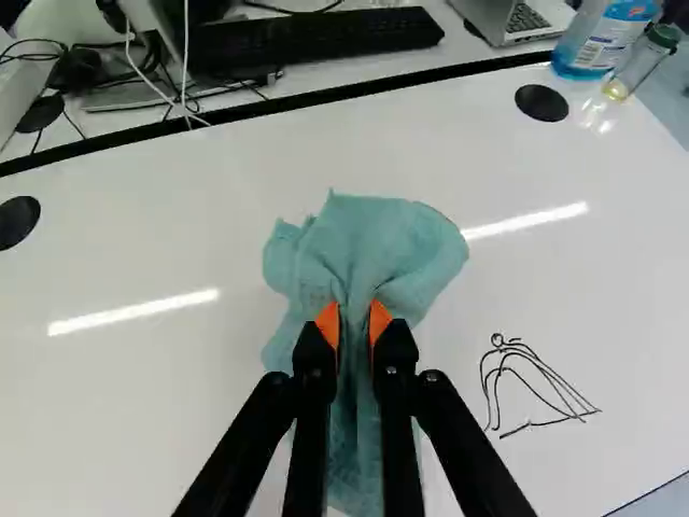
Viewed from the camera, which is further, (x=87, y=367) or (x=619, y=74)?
(x=619, y=74)

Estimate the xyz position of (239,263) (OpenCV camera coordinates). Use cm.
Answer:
(-14.4, -0.6, 32.2)

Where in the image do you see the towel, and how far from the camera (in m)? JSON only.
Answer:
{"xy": [371, 243], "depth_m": 0.179}

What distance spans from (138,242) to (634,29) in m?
0.791

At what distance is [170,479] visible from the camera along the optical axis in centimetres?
24.2

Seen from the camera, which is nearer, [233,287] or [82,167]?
[233,287]

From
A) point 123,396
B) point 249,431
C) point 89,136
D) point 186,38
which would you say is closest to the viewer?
point 249,431

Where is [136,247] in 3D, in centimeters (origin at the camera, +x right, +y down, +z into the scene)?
(-28.2, -2.8, 32.9)

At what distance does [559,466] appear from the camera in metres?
0.245

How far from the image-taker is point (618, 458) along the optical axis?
9.68 inches

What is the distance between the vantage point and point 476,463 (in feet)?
0.287

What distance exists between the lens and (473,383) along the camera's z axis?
27.3 centimetres

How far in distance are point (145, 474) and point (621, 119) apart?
32.11 inches

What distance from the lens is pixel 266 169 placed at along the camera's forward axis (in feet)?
1.231

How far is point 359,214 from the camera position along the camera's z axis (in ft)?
0.604

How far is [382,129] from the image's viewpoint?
0.403 meters

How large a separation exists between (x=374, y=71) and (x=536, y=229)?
374 mm

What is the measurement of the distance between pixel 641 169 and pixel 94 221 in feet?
2.621
